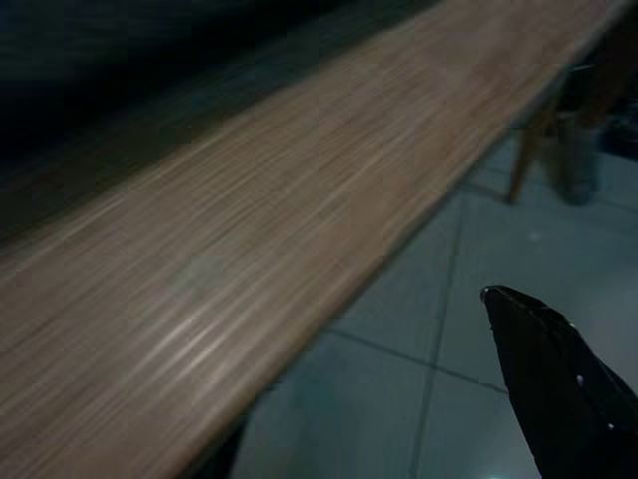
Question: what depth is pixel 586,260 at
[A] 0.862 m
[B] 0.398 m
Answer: [A]

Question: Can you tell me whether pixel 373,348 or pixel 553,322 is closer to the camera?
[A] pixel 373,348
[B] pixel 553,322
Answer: [B]

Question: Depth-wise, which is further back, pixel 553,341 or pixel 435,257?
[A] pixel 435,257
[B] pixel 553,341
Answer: [A]

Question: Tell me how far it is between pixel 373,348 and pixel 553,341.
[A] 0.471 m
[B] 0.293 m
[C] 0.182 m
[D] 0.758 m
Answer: [D]

